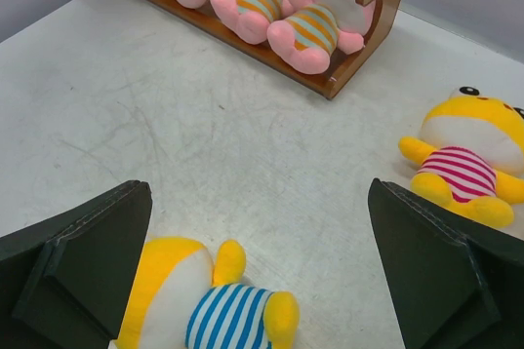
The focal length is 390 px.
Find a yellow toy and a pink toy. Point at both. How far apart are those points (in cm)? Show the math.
Yellow toy: at (193, 319), depth ≈ 32.8 cm
Pink toy: at (330, 21), depth ≈ 51.9 cm
Difference in the image plane ≈ 34.7 cm
Depth difference = 51.9 - 32.8 = 19.1 cm
Total distance = sqrt(difference in the image plane^2 + depth difference^2) = sqrt(34.7^2 + 19.1^2) = 39.6 cm
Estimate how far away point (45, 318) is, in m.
0.08
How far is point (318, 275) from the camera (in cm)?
41.4
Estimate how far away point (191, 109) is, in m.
0.55
